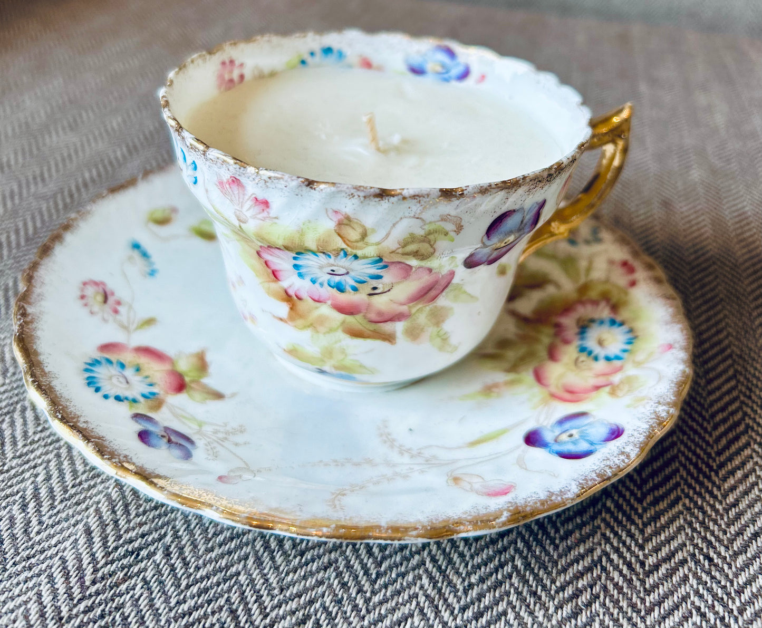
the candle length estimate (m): 0.078
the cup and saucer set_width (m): 0.135
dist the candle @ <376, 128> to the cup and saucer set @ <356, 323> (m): 0.042
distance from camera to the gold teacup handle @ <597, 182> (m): 0.211
